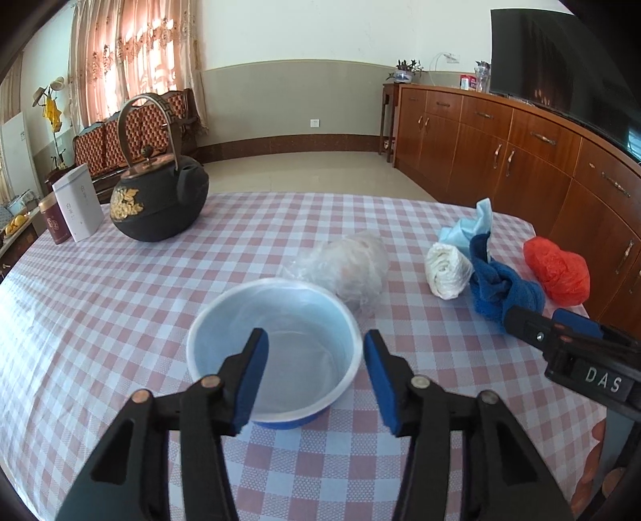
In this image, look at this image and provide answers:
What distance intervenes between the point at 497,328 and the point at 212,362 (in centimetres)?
21.9

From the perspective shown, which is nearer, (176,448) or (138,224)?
(176,448)

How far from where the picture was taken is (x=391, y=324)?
0.580ft

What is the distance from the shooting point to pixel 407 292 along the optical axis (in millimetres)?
202

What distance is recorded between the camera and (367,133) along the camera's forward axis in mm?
2195

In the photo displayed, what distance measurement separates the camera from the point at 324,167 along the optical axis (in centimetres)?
187.6

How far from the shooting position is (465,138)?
0.996 metres

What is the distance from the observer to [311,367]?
0.504ft

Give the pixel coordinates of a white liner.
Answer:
(277, 344)

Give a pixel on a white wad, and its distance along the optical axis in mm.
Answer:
(448,270), 170 mm

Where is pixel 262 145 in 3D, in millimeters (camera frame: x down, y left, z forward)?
(-1261, 500, 2157)

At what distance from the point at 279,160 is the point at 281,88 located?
0.743 metres

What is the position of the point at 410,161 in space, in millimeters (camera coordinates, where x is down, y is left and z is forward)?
(-859, -755, 1645)

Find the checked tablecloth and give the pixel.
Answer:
[119,289]

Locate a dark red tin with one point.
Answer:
[52,221]

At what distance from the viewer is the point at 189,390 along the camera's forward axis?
0.225 feet

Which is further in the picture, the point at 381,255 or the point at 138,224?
the point at 138,224

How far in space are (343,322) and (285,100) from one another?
7.988 ft

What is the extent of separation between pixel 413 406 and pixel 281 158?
7.680 feet

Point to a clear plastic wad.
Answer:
(344, 264)

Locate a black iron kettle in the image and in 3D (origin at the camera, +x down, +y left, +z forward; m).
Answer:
(160, 200), at (-0.082, 0.172, 0.228)

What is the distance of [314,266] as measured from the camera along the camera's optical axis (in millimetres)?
160

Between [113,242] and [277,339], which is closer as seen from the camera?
[277,339]
